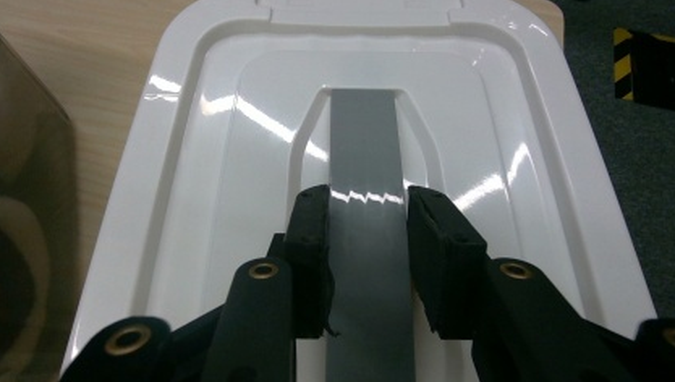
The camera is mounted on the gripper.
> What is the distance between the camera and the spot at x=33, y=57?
290 millimetres.
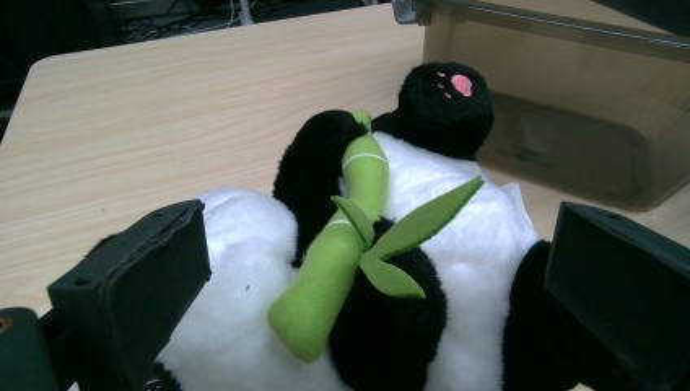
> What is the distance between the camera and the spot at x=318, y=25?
500 millimetres.
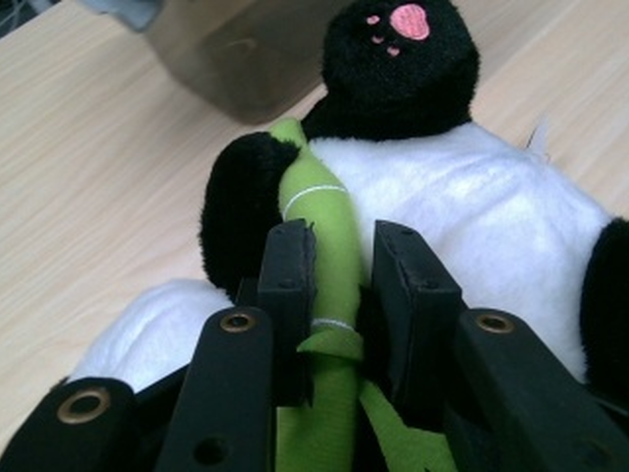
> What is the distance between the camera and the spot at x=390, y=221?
110 millimetres.
